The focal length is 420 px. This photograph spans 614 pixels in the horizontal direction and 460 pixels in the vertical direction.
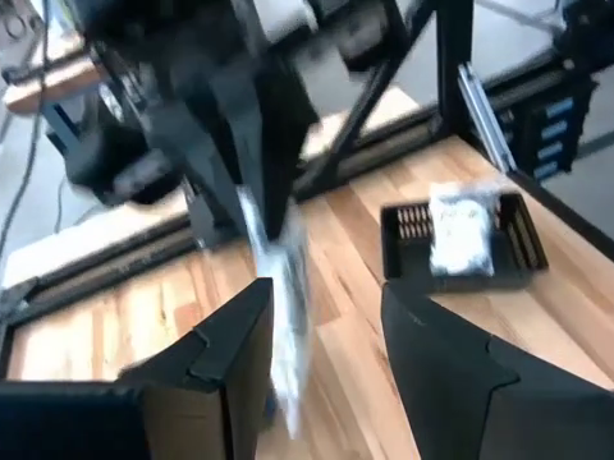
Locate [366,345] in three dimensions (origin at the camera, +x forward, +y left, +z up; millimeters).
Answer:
(451, -64, -126)

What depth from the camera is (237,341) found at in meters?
0.070

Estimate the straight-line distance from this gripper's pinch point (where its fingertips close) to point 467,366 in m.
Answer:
0.049

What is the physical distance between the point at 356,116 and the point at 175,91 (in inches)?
16.03

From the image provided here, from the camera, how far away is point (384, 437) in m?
0.385

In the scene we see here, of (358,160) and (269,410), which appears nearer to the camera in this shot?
(269,410)

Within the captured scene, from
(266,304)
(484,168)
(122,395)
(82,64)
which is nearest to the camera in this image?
(122,395)

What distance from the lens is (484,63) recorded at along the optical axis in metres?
2.456

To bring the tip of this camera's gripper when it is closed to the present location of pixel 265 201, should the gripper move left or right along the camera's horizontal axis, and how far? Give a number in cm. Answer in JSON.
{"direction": "left", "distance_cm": 2.3}

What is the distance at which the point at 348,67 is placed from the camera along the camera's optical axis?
0.706ft

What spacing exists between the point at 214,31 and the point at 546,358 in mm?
405

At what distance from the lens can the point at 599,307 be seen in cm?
42.1

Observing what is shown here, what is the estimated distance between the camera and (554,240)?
48.5 centimetres

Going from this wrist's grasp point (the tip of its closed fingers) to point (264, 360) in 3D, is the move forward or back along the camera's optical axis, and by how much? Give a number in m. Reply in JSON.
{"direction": "back", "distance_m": 0.020}

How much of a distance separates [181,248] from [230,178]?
1.505 feet

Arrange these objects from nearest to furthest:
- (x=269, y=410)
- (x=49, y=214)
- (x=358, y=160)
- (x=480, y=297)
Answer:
(x=269, y=410) < (x=480, y=297) < (x=358, y=160) < (x=49, y=214)

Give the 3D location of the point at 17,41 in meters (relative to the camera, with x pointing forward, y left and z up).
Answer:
(4.778, 3.459, 2.253)

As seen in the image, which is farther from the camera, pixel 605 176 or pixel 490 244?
pixel 605 176

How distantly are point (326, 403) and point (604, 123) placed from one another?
2.017 metres

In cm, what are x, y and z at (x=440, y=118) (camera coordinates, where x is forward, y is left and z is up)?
(63.0, -20.0, 16.8)

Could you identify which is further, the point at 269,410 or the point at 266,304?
the point at 269,410

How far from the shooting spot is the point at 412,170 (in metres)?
0.621

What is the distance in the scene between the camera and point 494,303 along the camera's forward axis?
449 millimetres

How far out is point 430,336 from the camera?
0.076 m

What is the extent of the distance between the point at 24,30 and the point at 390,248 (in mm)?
6012

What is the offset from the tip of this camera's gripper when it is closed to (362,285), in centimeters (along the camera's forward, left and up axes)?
(39.6, -6.1, -4.7)

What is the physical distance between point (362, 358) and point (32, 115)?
1.461 meters
